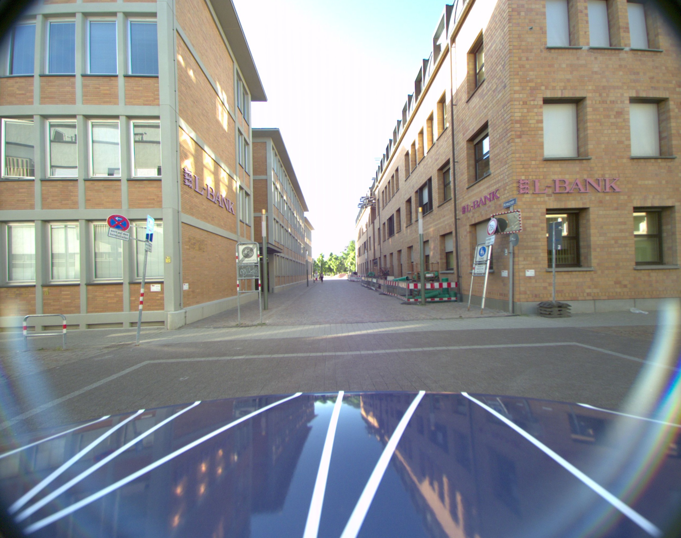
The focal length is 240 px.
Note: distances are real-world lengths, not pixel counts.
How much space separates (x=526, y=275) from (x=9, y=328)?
16.1 metres

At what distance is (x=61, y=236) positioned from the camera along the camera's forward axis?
7.38 meters

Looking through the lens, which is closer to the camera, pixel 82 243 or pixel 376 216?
pixel 82 243

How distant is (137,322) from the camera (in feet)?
24.0

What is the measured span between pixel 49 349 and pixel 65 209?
415 centimetres

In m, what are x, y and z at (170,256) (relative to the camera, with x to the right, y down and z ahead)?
(-5.28, -0.47, 7.37)

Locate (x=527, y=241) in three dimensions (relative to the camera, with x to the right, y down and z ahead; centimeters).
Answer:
(615, -101, 790)

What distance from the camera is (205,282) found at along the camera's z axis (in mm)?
9458

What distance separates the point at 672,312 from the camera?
8113mm

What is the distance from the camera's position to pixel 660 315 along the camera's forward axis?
316 inches

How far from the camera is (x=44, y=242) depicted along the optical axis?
735 centimetres

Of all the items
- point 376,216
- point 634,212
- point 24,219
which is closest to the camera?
point 24,219

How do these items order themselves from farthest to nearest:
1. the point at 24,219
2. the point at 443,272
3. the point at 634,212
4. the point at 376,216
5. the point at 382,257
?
the point at 376,216 → the point at 382,257 → the point at 443,272 → the point at 634,212 → the point at 24,219

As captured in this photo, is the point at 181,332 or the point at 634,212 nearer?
the point at 181,332

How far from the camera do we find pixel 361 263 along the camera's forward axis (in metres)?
51.1

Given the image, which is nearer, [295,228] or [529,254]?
[529,254]

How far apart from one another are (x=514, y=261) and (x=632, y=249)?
159 inches

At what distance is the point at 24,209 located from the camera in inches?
284

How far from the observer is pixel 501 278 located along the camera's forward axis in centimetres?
867

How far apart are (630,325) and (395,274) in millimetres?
17053

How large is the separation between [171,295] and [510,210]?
37.0 ft

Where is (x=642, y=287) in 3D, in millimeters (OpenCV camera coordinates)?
(10153, 526, 8072)

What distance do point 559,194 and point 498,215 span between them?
1.81 metres
